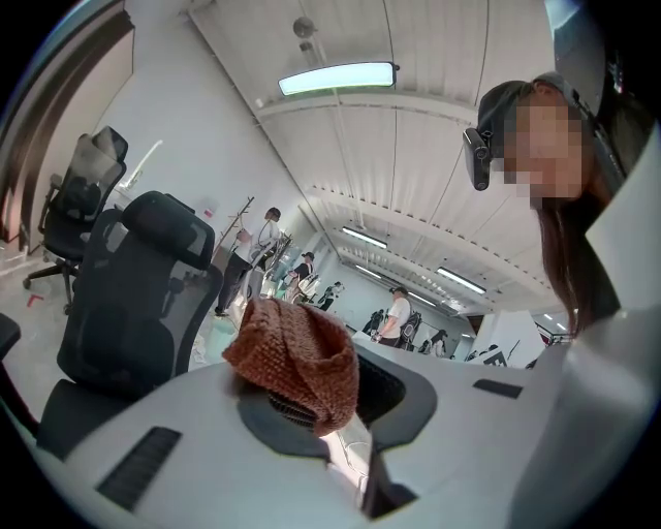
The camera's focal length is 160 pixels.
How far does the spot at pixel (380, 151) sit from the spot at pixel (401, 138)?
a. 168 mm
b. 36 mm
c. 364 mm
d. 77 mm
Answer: c. 364 mm
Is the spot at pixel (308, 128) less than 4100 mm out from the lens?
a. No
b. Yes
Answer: b. Yes
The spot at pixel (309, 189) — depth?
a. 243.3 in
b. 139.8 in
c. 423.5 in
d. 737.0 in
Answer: b. 139.8 in
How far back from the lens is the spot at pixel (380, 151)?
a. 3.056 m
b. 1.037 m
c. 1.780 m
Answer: c. 1.780 m
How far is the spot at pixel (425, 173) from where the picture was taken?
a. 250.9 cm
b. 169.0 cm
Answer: b. 169.0 cm
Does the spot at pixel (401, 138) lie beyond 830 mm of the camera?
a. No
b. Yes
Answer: b. Yes
